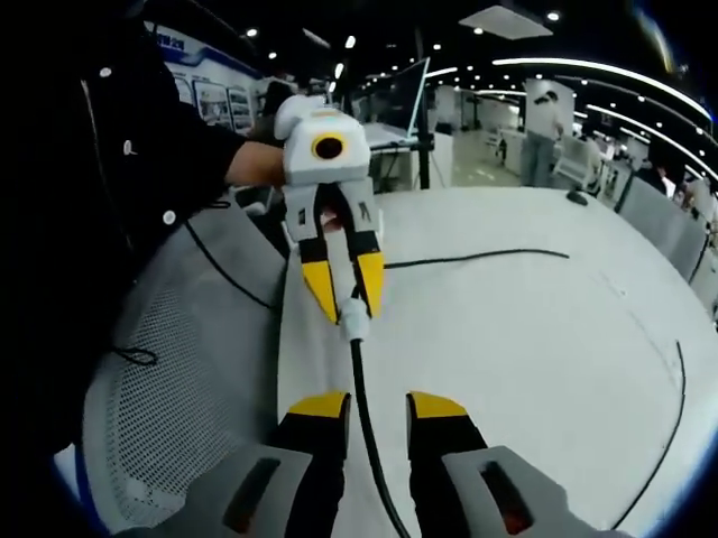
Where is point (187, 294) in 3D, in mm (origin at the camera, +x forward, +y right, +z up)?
(191, -182, -17)

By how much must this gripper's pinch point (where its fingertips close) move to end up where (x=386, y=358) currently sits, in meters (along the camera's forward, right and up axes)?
(0.125, 0.017, -0.027)

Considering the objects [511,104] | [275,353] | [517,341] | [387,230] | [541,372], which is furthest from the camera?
[511,104]

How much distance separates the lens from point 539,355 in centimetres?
22.1

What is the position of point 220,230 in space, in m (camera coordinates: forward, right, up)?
(0.277, -0.201, 0.065)

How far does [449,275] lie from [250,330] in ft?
0.946

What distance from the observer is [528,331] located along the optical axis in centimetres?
25.0

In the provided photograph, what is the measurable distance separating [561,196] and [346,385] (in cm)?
92.4

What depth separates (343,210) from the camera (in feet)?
0.675

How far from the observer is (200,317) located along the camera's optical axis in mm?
196

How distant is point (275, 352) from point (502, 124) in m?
5.389

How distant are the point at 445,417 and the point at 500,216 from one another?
0.538m

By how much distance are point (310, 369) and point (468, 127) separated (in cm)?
561.6

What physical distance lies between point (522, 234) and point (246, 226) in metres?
0.529

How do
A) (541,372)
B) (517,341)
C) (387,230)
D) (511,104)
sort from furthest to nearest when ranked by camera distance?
(511,104), (387,230), (517,341), (541,372)

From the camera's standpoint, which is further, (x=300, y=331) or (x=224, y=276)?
(x=300, y=331)

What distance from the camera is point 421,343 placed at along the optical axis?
0.856ft

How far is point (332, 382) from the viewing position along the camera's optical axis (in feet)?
0.760

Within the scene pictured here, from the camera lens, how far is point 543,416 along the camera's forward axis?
0.539ft

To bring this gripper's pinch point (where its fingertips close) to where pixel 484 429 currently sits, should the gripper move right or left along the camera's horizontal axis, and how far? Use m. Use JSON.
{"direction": "right", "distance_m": 0.108}

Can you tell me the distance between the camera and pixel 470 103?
3718 millimetres

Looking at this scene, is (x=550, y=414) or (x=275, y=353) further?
(x=275, y=353)

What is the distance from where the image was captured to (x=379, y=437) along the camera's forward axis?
0.183m

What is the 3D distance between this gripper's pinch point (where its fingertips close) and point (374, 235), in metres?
0.119

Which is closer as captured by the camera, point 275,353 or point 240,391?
point 240,391

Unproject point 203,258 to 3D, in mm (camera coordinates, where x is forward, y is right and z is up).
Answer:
(230, -192, 23)

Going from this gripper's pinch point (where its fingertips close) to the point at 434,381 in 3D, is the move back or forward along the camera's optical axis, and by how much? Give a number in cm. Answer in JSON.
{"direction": "forward", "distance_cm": 9.7}
